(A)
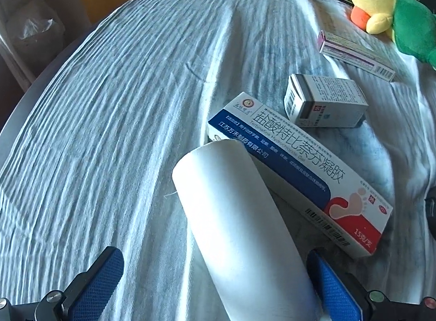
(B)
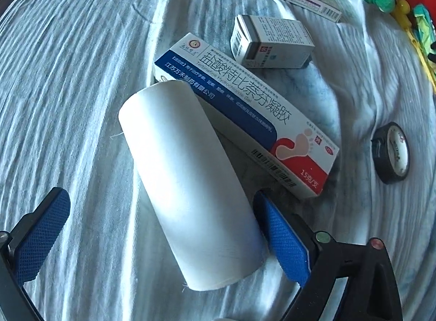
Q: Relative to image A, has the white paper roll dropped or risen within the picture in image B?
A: risen
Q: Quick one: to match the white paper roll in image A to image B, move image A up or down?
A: up
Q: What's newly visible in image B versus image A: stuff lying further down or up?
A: down
